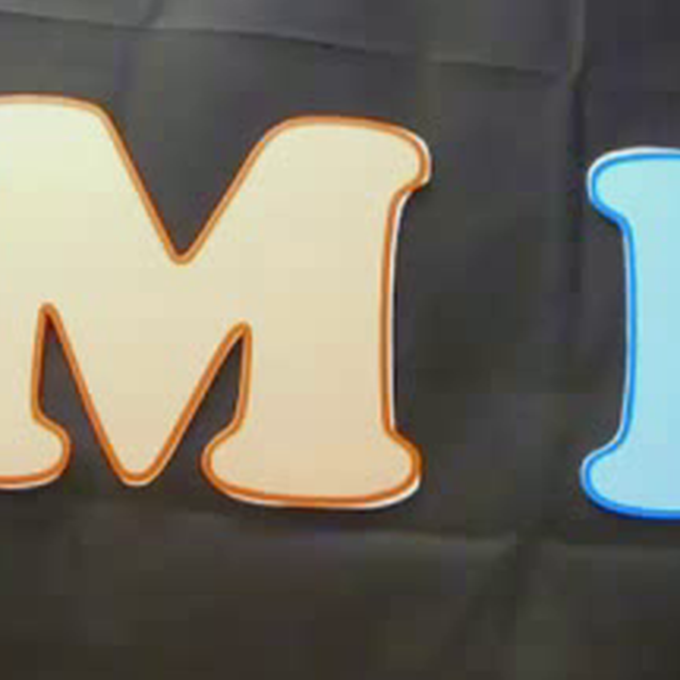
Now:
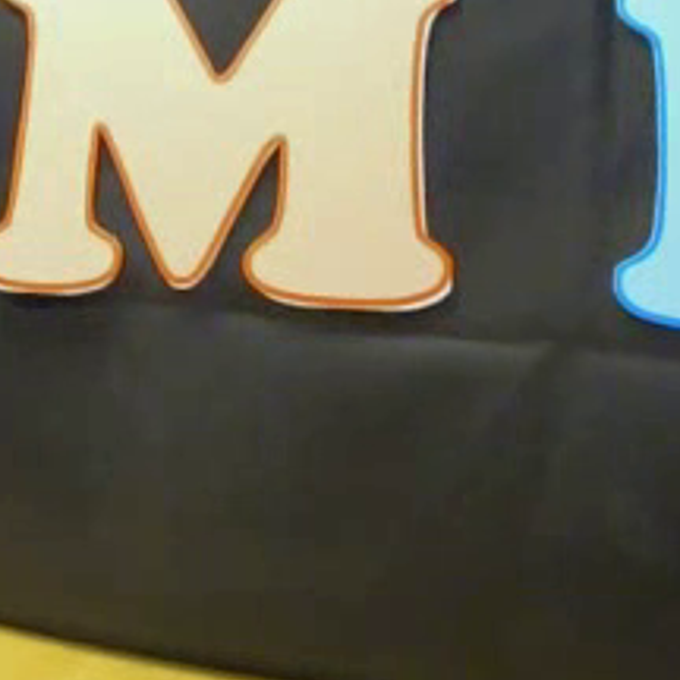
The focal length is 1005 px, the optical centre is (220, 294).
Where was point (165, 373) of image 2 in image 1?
[112, 567]
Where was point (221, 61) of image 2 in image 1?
[182, 240]
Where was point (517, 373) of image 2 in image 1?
[483, 566]
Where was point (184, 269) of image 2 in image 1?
[137, 465]
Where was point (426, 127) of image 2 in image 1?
[395, 318]
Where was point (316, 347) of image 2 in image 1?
[275, 543]
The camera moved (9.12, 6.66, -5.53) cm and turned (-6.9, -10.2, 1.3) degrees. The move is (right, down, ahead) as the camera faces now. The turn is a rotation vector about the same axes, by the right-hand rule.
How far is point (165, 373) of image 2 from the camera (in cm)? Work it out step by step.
In image 1: (112, 567)
Lens distortion: too large to triangulate
Depth ~ 73.2 cm
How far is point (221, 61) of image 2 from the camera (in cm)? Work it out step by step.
In image 1: (182, 240)
Lens distortion: too large to triangulate
Depth ~ 72.2 cm
